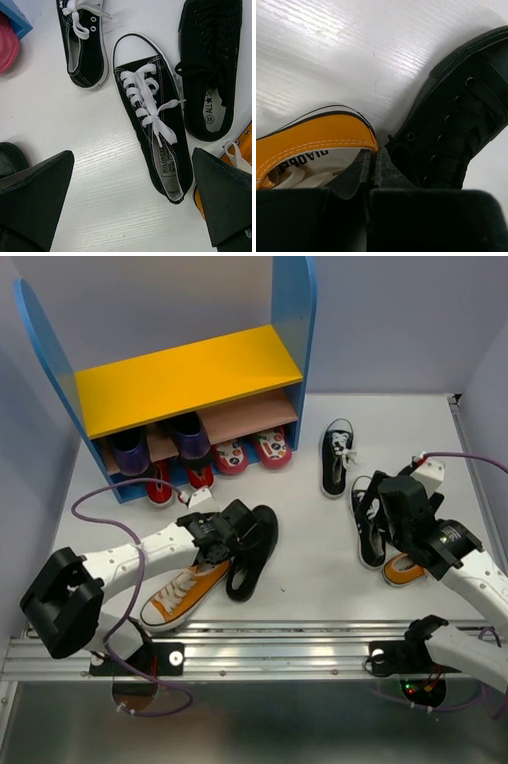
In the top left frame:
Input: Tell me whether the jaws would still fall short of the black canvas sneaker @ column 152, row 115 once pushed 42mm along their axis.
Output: yep
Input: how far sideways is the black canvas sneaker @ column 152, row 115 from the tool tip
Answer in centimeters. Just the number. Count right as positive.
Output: 2.0
